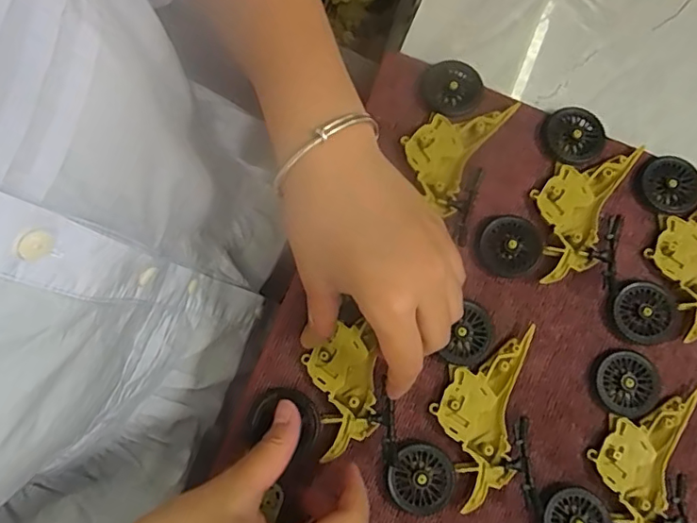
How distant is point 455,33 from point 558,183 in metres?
0.125

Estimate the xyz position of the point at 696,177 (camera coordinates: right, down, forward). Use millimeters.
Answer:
(216, -52, 330)

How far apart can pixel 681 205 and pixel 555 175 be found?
7.9 cm

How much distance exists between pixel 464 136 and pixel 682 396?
7.82 inches

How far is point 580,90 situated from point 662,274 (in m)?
0.130

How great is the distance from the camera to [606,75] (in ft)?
1.168

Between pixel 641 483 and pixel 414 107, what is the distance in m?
0.257

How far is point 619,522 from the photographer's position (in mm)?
293

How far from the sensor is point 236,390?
39.1 centimetres

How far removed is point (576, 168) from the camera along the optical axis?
12.97 inches

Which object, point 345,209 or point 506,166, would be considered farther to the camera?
point 506,166

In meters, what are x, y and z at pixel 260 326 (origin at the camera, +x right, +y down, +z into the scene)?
(-0.066, 0.049, 0.405)

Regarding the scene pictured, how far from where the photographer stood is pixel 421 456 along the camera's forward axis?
0.978ft

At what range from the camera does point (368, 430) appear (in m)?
0.296

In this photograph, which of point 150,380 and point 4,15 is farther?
point 150,380

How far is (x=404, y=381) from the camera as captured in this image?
0.831 feet

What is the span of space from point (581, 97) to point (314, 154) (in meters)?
0.211

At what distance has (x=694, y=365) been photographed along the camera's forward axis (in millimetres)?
312

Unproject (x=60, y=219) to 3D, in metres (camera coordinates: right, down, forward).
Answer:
(-0.100, -0.015, 0.188)

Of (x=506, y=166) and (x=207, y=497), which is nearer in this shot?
(x=207, y=497)

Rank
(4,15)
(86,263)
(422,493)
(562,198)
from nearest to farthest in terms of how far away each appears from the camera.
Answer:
(4,15), (86,263), (422,493), (562,198)

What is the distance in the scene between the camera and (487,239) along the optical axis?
321 millimetres

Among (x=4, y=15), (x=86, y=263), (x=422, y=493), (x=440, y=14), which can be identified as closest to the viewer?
(x=4, y=15)
